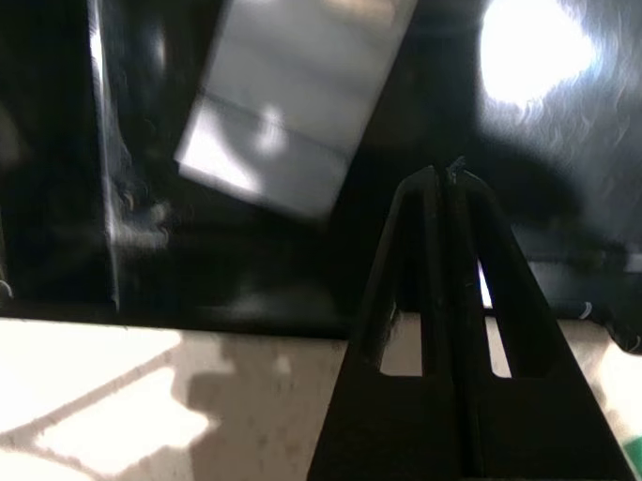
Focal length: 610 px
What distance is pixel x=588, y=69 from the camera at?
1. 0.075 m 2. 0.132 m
2
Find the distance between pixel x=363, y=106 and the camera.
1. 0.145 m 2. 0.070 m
1
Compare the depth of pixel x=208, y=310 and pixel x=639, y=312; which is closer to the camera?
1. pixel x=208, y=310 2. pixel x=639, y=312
2
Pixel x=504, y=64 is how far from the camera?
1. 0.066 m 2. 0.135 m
2
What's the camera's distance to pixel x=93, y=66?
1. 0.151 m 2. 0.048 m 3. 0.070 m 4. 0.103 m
1
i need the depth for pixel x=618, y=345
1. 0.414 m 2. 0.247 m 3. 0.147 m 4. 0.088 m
3
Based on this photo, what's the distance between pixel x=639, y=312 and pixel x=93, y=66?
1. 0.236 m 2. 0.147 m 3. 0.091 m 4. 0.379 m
2
